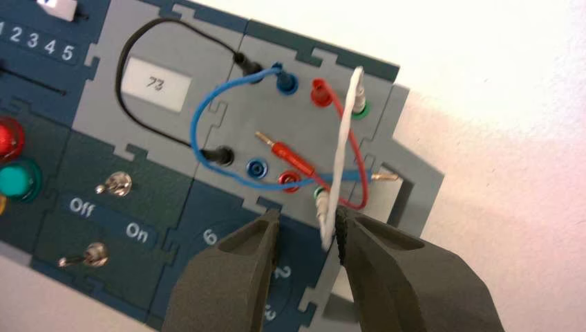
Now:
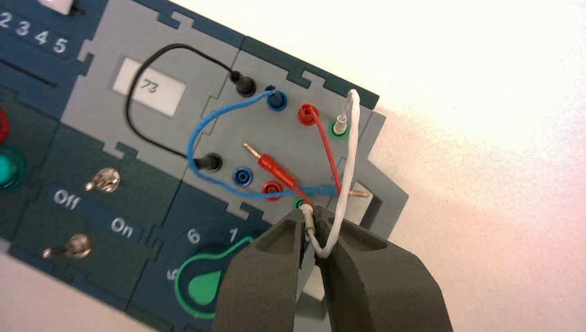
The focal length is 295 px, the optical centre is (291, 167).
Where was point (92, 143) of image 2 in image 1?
[103, 147]
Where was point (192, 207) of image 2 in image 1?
[206, 205]
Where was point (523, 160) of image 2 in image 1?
[577, 131]
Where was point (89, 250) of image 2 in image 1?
[106, 258]
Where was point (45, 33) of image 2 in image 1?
[53, 42]
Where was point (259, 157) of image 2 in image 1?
[272, 145]
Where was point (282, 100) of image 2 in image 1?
[293, 82]
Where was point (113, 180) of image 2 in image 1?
[125, 184]
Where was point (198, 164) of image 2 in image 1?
[206, 156]
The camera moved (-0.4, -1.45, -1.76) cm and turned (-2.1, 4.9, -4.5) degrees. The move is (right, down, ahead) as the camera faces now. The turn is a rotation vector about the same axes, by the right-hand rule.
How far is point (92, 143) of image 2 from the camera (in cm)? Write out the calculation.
Match in image 1: (103, 147)
Lens distortion: small
Corrected for the turn = (103, 147) rotated by (2.1, -4.9, 4.5) degrees = (67, 118)
Parallax in x = 67 - 92 = -25 px
Pixels from centre = 67 - 291 = -224 px
Depth = (focal length · move right - pixels from centre · move ahead) / parallax = (295 · (-0.4) - (-224) · (-1.76)) / (-25) = (-118 - 394.24) / (-25) = -512.24 / (-25) = 20.5 cm
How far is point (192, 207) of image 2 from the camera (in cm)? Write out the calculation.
Match in image 1: (206, 205)
Lens distortion: small
Corrected for the turn = (206, 205) rotated by (2.1, -4.9, 4.5) degrees = (176, 187)
Parallax in y = 187 - 207 = -20 px
Pixels from centre = 187 - 167 = 20 px
Depth = (focal length · move down - pixels from centre · move ahead) / parallax = (295 · (-1.45) - 20 · (-1.76)) / (-20) = (-427.75 - (-35.2)) / (-20) = -392.55 / (-20) = 19.6 cm
